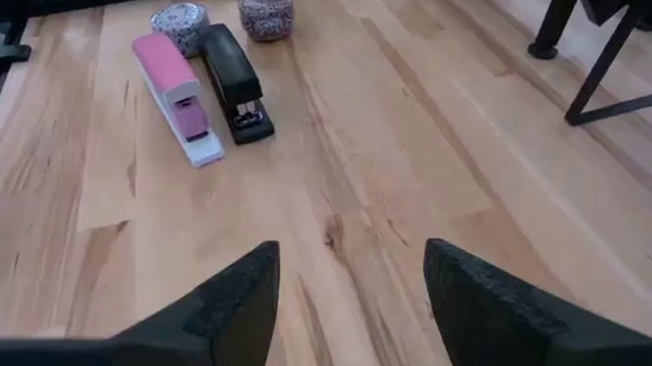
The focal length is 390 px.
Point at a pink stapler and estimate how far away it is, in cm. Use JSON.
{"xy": [169, 75], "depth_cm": 28.6}
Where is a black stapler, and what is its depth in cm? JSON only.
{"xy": [235, 81], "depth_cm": 30.5}
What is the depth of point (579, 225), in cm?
27.4
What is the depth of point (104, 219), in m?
0.296
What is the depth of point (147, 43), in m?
0.335
